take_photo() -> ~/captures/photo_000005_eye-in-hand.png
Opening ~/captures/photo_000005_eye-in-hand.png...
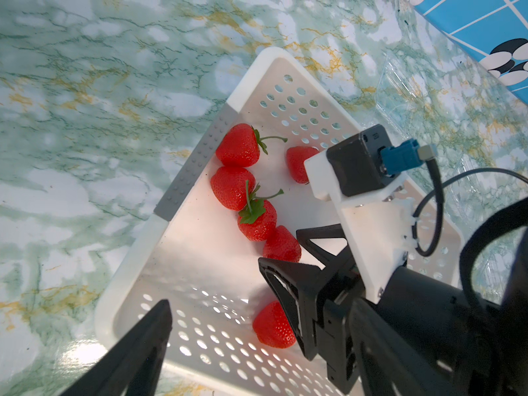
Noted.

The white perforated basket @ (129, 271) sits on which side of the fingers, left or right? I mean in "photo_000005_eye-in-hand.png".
left

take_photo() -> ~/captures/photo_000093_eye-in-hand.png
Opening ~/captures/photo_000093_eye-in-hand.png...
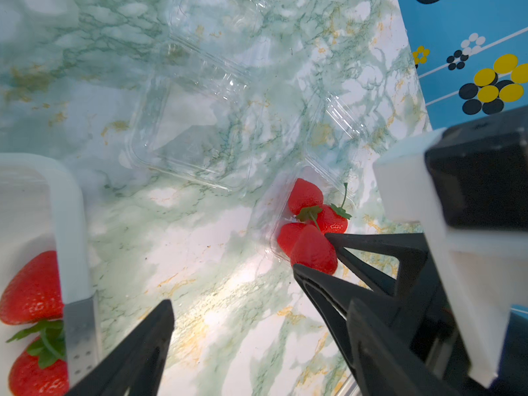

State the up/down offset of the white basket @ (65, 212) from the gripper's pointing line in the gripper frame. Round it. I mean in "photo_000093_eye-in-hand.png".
0.03 m up

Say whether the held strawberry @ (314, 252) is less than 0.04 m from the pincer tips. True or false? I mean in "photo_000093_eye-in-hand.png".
false

